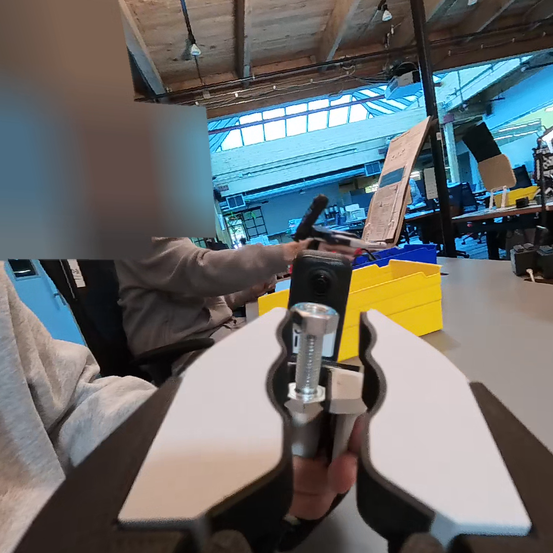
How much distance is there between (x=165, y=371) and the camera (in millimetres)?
1153

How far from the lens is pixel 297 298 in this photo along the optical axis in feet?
0.971

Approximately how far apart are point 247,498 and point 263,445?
0.039 ft

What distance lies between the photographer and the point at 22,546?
6.0 centimetres

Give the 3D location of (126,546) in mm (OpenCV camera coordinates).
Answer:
(-23, 43, 58)

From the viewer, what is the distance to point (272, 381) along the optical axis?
94 millimetres

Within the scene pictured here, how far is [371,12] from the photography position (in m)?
5.299

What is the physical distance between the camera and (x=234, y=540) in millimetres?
56

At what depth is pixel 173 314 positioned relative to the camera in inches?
43.22

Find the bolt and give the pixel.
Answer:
(309,355)

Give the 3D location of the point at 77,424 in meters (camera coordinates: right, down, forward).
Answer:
(-0.175, 0.137, 0.354)

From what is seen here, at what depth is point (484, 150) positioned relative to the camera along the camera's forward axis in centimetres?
273.3

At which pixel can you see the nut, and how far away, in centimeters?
[306, 393], 15.0 centimeters
